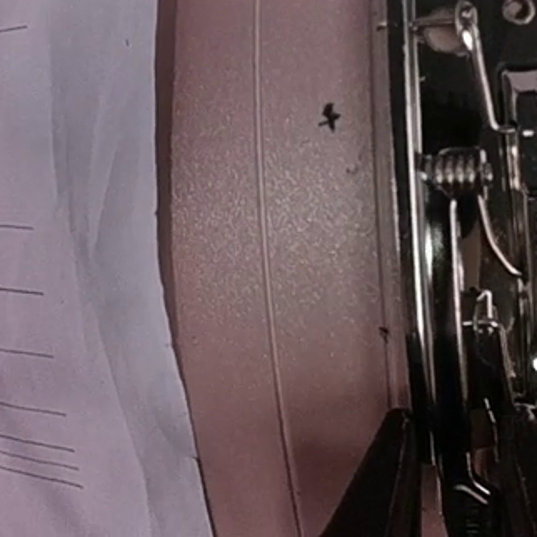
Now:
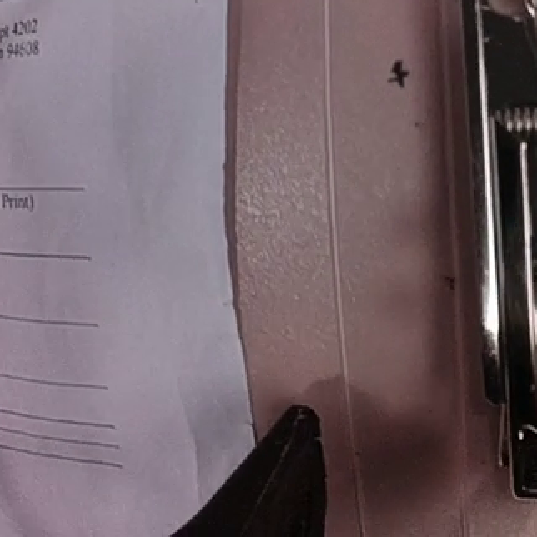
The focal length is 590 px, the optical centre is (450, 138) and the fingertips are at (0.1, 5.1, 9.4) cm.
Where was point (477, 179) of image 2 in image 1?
[403, 238]
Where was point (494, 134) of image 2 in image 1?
[422, 190]
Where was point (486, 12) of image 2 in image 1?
[423, 49]
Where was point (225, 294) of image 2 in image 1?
[165, 336]
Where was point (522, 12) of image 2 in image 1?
[463, 48]
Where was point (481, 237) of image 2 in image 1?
[407, 299]
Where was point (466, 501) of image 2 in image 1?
out of view
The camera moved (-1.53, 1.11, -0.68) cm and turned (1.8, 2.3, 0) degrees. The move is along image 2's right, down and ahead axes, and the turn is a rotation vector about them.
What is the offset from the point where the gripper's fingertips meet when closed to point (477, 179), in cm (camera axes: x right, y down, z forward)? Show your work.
Match in image 1: (403, 238)
Lens distortion: small
Corrected for the turn = (403, 238) rotated by (-1.8, -2.3, 0) degrees = (379, 258)
Parallax in x = 379 - 477 = -98 px
Pixels from centre = 379 - 450 = -71 px
Depth = (focal length * move right - pixels from centre * move ahead) / parallax = (590 * (-1.53) - (-71) * (-0.68)) / (-98) = (-902.7 - 48.28) / (-98) = -950.98 / (-98) = 9.7 cm
Right of the camera = (x - centre x) * depth / focal length = (477 - 450) * 9.7 / 590 = 0.4 cm
Down from the camera = (y - centre y) * depth / focal length = (179 - 138) * 9.7 / 590 = 0.7 cm
From the fingertips = (right, down, depth) - fingertips = (0.4, 0.7, 9.7) - (0.1, 5.1, 9.4) = (0.3, -4.4, 0.3) cm
Between the fingers? no
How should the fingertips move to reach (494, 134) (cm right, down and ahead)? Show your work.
Match in image 1: (422, 190)
Lens distortion: small
Corrected for the turn = (422, 190) rotated by (-1.8, -2.3, 0) degrees = (398, 209)
Parallax in x = 398 - 494 = -96 px
Pixels from centre = 398 - 450 = -52 px
Depth = (focal length * move right - pixels from centre * move ahead) / parallax = (590 * (-1.53) - (-52) * (-0.68)) / (-96) = (-902.7 - 35.36) / (-96) = -938.06 / (-96) = 9.8 cm
Right of the camera = (x - centre x) * depth / focal length = (494 - 450) * 9.8 / 590 = 0.7 cm
Down from the camera = (y - centre y) * depth / focal length = (134 - 138) * 9.8 / 590 = -0.1 cm
From the fingertips = (right, down, depth) - fingertips = (0.7, -0.1, 9.8) - (0.1, 5.1, 9.4) = (0.6, -5.2, 0.4) cm
Between the fingers? no
